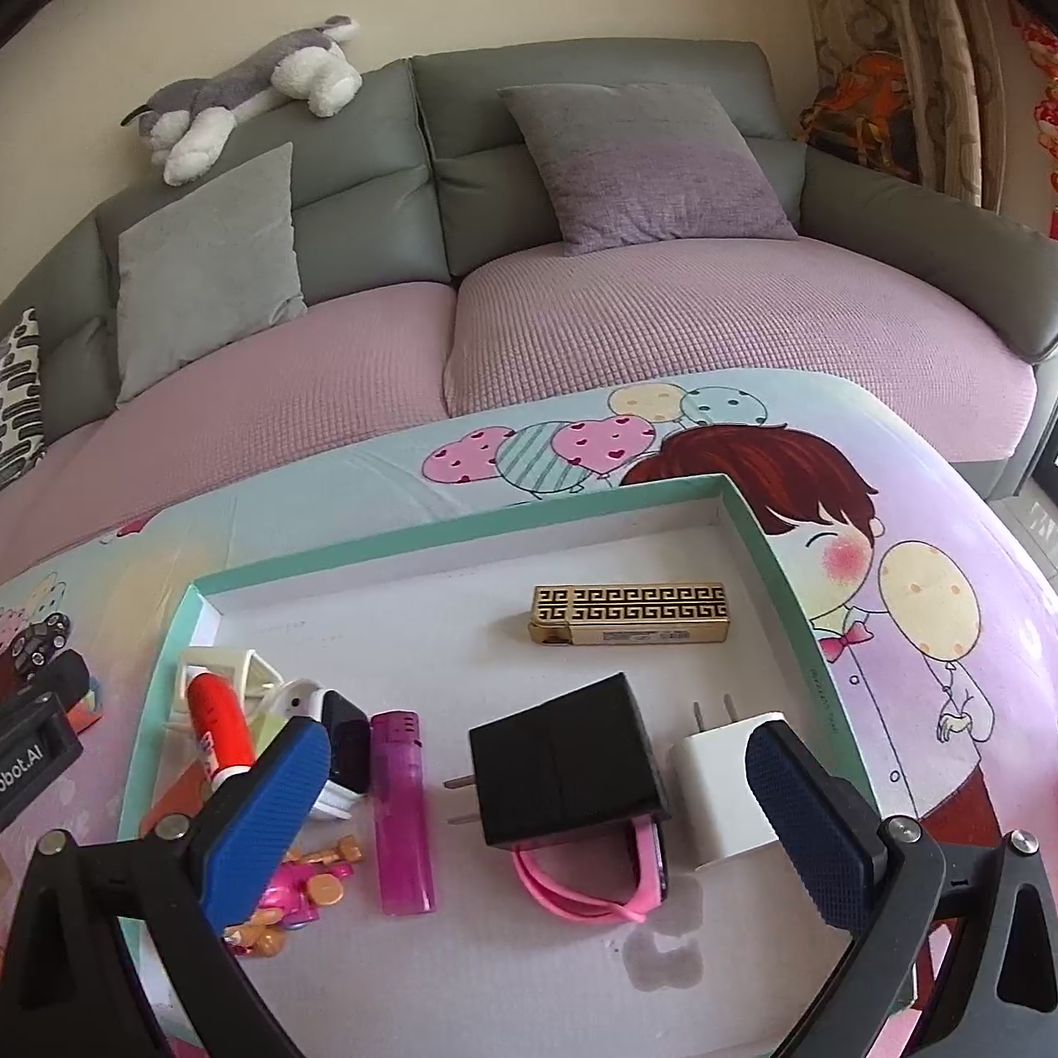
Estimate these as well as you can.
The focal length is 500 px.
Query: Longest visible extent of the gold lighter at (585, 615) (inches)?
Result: 3.1
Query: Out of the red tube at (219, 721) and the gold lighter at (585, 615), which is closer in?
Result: red tube
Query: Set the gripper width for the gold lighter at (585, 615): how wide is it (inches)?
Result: 1.0
